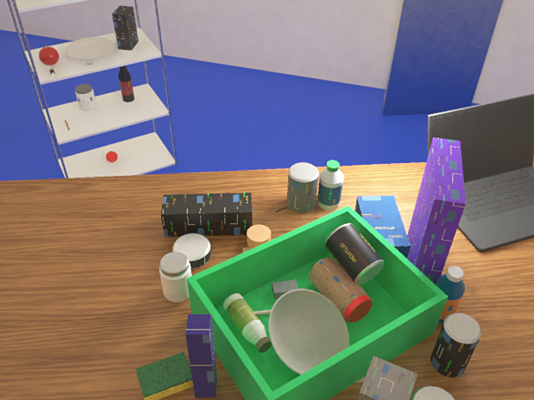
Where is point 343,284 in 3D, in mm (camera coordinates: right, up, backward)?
(156, -173, -1111)

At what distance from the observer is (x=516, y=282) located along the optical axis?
121.3 centimetres

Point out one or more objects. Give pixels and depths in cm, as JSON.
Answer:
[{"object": "bottle", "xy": [247, 322], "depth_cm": 107.1}, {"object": "laptop", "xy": [493, 168], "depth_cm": 146.5}]

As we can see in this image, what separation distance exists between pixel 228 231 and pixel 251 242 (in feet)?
0.235

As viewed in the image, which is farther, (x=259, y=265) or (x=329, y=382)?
(x=259, y=265)

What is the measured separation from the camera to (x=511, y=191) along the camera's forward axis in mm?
1426

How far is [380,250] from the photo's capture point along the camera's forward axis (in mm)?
1150

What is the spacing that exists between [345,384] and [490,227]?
582mm

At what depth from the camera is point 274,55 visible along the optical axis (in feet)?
11.834

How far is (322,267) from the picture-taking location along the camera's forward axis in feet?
3.763

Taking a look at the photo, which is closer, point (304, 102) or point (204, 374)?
point (204, 374)

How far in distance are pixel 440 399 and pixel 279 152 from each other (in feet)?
7.057

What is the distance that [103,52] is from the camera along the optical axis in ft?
8.158

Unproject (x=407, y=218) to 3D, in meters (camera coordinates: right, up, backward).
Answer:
(0.351, -0.047, -1.362)

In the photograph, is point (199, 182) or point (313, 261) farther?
point (199, 182)

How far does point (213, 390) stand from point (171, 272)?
24.8 centimetres

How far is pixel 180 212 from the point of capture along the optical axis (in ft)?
4.127

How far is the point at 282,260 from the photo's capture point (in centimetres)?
117.8
